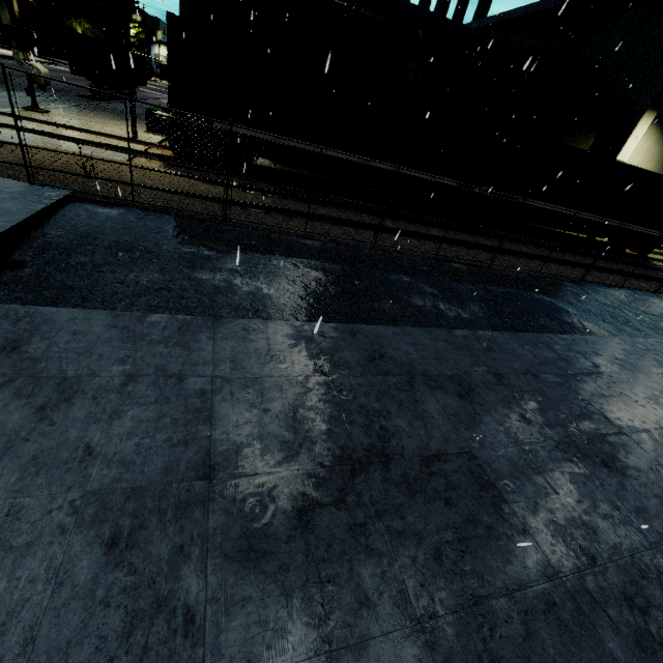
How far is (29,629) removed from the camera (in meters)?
1.84

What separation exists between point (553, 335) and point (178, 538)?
7.62m

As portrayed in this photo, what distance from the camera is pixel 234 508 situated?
263 cm

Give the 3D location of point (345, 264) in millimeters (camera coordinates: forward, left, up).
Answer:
(8117, -342, 1636)

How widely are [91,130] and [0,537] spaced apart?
658 inches

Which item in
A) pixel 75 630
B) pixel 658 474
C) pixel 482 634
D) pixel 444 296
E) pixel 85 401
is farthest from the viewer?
pixel 444 296

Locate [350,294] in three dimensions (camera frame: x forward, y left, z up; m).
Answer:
(7.20, -0.42, 0.80)

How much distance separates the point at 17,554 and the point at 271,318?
4.19m

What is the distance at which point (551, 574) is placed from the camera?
9.13ft

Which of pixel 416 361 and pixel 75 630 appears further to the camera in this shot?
pixel 416 361

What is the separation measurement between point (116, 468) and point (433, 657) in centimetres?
264

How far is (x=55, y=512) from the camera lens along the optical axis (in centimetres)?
232

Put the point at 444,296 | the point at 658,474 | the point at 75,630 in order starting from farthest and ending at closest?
the point at 444,296 > the point at 658,474 > the point at 75,630

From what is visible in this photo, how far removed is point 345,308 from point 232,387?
3.59 meters

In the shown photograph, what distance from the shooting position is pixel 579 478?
3779 mm

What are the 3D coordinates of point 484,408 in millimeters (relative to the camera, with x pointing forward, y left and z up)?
(4422, -2038, -1029)

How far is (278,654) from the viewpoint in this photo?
1.99 metres

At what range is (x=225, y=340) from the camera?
4332 mm

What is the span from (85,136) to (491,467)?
16456 mm

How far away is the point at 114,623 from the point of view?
194 cm

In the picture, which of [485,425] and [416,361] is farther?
[416,361]

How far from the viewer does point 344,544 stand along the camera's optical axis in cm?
260

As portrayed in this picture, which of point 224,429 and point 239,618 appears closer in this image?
point 239,618
